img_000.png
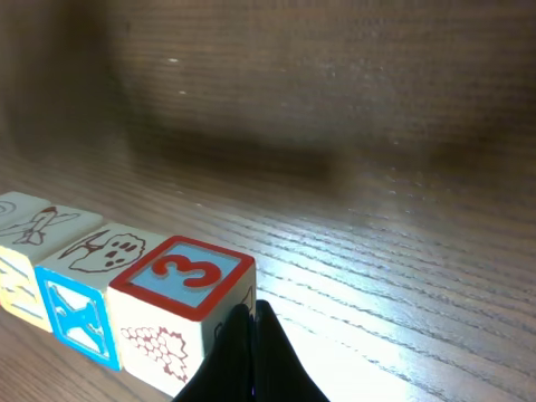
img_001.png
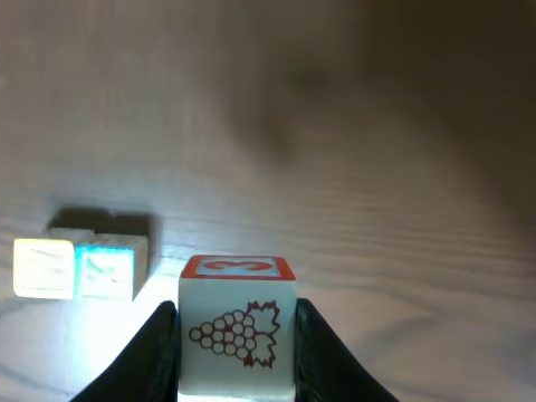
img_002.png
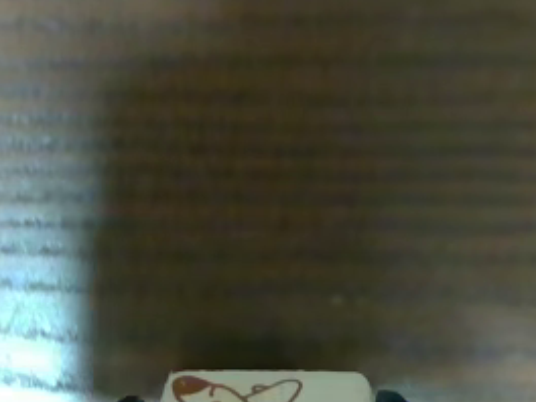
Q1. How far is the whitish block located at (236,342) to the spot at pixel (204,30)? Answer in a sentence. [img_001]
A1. That's roughly 170 mm.

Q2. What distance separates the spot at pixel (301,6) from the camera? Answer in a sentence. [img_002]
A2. Its depth is about 97 mm.

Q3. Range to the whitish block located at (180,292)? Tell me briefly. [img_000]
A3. Roughly 93 mm from the viewpoint.

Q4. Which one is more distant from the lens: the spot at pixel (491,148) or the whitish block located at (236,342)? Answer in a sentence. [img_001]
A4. It would be the spot at pixel (491,148).

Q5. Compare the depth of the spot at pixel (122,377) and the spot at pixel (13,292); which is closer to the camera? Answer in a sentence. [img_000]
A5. The spot at pixel (13,292) is nearer the lens.

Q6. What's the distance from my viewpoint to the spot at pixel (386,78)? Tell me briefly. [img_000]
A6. About 145 mm from the camera.

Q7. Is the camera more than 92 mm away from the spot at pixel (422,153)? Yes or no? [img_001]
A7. yes

